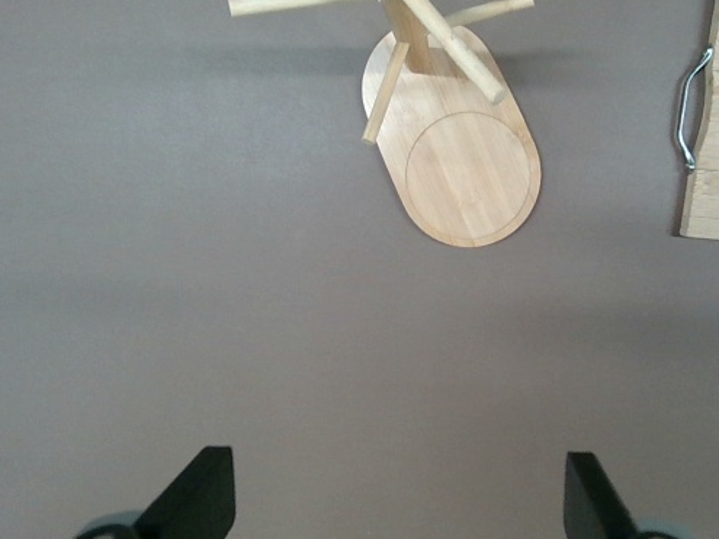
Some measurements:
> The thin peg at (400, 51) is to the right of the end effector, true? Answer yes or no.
no
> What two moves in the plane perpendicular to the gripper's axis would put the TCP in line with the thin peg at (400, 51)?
You'd move 1.5 centimetres left and 19.4 centimetres up.
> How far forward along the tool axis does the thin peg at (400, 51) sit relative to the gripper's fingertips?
It's 24.8 centimetres.
